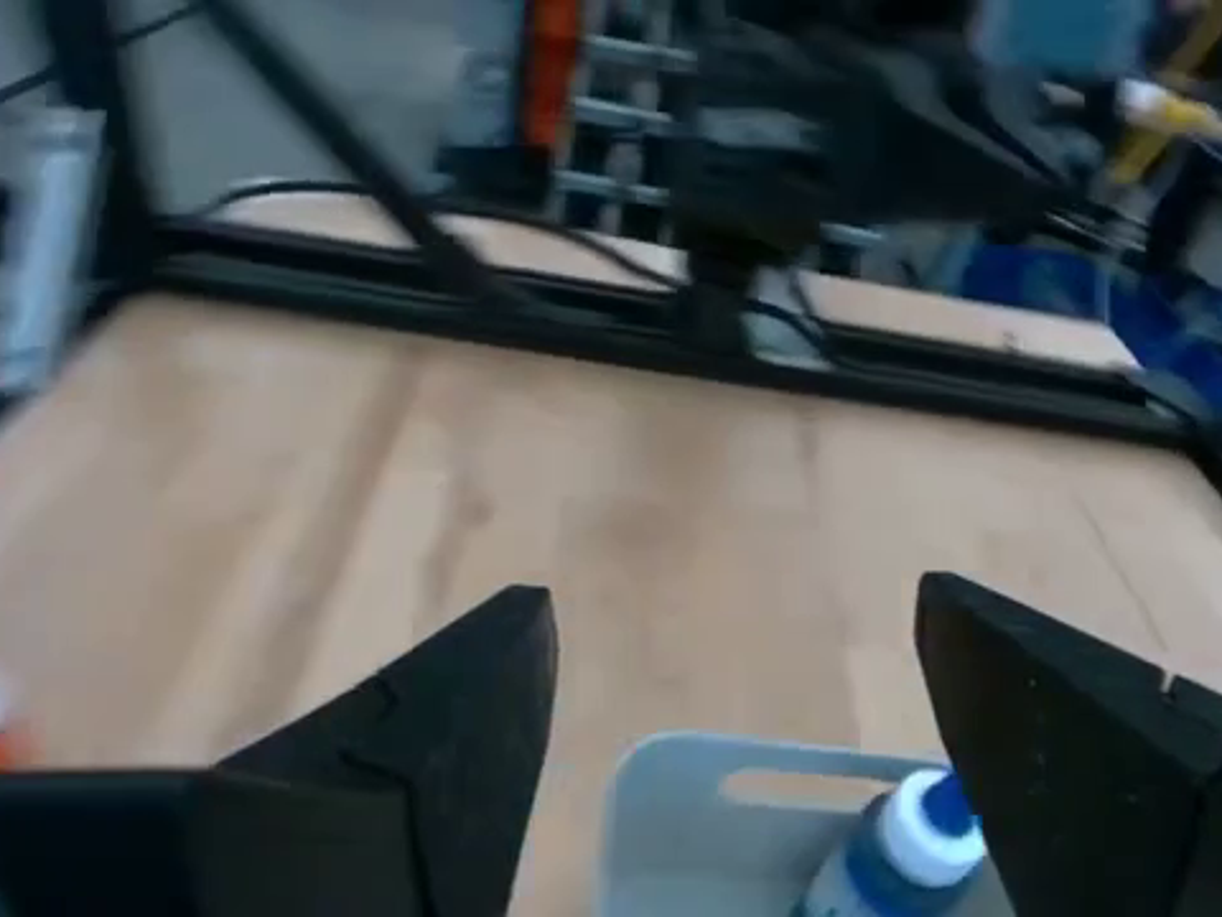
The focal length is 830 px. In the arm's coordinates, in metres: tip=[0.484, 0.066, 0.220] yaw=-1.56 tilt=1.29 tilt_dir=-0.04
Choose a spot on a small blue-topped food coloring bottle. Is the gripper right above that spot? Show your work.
Small blue-topped food coloring bottle: at (915, 836)
Going straight down, the gripper lands: below the image
Offset right in the image: about 0.082 m
Offset up in the image: about 0.043 m
Image right, in the arm's axes = (cos(yaw), sin(yaw)) = (cos(-1.56), sin(-1.56)) = (0.011, -1.000)
Image up, in the arm's axes = (-sin(yaw), cos(yaw)) = (1.000, 0.011)
Move = offset right * image right + offset up * image up = 0.082 * (0.011, -1.000) + 0.043 * (1.000, 0.011) = (0.044, -0.082) m
Goal = tip + move = (0.484, 0.066) + (0.044, -0.082) = (0.528, -0.016) m
Length of the move = sqrt(0.044^2 + (-0.082)^2) = 0.093 m
Lined up (within 0.02 m)? 0.093 >= 0.02, so no
